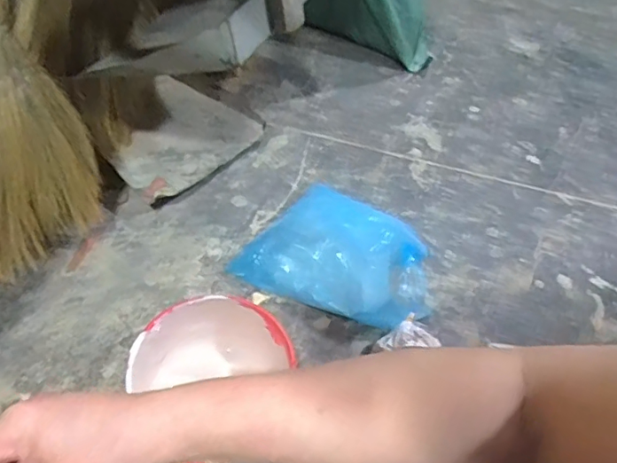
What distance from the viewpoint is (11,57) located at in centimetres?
53.3

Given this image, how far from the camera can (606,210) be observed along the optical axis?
3.137 ft

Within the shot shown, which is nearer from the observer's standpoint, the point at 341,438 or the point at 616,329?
the point at 341,438

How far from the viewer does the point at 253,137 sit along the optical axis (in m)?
0.971

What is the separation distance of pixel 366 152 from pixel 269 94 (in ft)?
0.781

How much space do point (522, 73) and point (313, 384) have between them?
1124 millimetres

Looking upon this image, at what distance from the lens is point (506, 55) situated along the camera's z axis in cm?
123.6

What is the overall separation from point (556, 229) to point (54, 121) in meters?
0.794

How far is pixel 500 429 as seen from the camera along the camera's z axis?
0.279 metres

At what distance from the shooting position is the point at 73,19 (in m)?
0.685

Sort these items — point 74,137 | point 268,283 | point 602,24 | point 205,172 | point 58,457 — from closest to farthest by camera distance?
1. point 58,457
2. point 74,137
3. point 268,283
4. point 205,172
5. point 602,24

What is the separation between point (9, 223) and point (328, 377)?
0.482 m

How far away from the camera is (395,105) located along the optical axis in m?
1.095

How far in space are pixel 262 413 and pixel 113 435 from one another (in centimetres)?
8.0

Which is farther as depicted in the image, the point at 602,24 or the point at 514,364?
the point at 602,24

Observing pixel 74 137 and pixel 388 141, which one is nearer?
pixel 74 137

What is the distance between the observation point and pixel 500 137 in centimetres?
107.3

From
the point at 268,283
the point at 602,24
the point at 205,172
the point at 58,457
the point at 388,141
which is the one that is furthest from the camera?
the point at 602,24

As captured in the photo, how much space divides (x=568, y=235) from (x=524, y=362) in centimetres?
70.9

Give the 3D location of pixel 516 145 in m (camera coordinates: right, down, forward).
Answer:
(0.413, -0.172, 1.062)

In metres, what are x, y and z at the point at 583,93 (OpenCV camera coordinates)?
(0.617, -0.309, 1.196)

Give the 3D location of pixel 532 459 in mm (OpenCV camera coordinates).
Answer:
(119, 120, 283)

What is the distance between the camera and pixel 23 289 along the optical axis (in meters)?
0.769
